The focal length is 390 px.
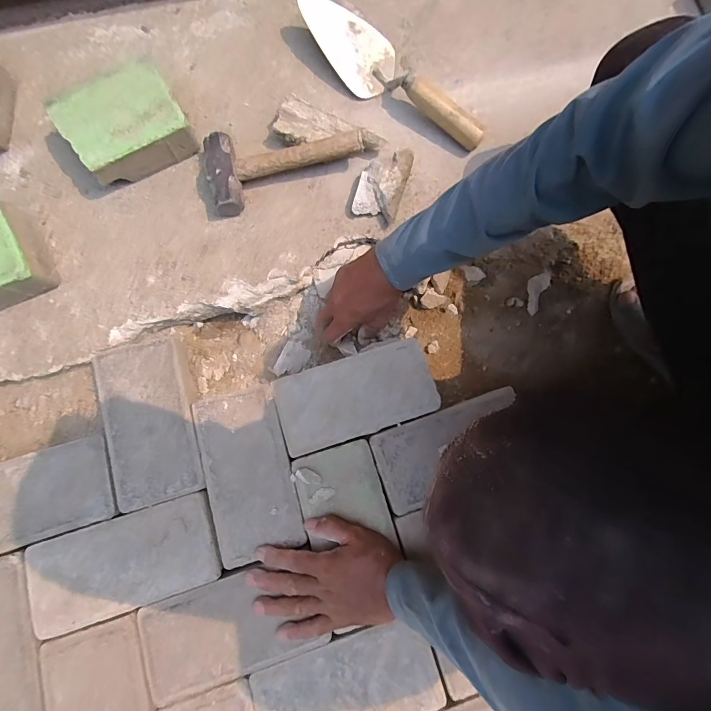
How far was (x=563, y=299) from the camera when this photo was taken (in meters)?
0.62

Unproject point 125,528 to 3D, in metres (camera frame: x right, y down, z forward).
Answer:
(-0.277, 0.209, 0.466)

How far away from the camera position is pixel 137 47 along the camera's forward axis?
53.8 cm

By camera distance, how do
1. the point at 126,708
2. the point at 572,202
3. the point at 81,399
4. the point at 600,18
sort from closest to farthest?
the point at 572,202
the point at 126,708
the point at 81,399
the point at 600,18

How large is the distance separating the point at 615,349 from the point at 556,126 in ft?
1.42

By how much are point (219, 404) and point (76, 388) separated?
0.736 feet

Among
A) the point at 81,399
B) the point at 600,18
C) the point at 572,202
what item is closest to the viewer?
the point at 572,202

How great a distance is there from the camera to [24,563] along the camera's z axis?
1.501 feet

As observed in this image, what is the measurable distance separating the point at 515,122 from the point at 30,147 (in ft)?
2.26

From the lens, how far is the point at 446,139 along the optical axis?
0.57 meters

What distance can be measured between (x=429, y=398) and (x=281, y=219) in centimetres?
32.6

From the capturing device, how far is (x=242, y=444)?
49.9 centimetres

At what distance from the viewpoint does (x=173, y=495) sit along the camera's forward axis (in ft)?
1.57

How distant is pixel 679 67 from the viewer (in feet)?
0.80

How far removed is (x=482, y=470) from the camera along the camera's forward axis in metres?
0.17

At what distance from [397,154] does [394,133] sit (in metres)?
0.06

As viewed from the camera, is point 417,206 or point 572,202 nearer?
point 572,202

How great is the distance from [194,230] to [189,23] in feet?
0.98

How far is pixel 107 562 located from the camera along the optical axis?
45.9cm

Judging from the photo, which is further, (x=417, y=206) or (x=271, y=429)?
(x=417, y=206)

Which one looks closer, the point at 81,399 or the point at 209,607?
the point at 209,607

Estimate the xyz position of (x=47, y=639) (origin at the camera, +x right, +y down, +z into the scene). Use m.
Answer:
(-0.352, 0.324, 0.442)

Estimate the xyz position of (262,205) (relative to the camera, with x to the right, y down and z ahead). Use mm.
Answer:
(-132, -214, 550)
